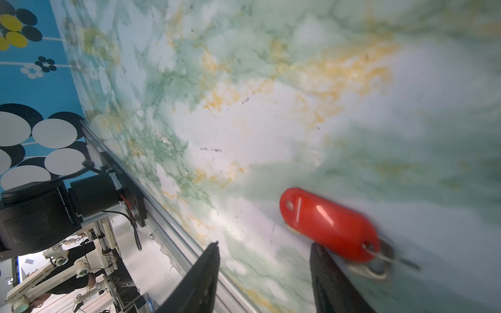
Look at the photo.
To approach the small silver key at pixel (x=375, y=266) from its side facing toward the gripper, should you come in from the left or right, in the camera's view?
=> left
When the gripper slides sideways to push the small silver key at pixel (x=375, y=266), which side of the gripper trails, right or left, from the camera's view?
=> left
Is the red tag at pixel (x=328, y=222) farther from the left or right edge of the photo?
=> left
